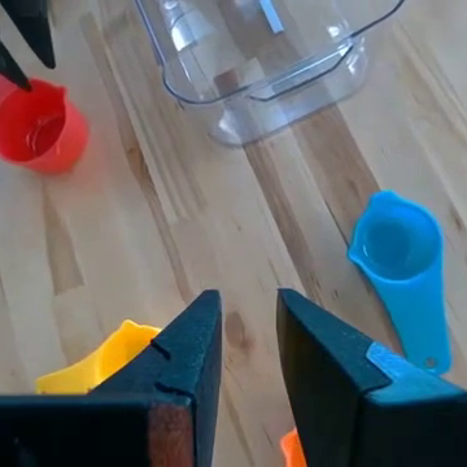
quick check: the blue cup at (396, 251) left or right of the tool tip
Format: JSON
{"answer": "right"}
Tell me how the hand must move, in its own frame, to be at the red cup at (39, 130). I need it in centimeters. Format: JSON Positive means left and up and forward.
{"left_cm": 18.8, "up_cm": 0.6, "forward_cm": 33.9}
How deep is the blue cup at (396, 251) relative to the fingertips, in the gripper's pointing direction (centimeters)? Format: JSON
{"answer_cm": 19.7}
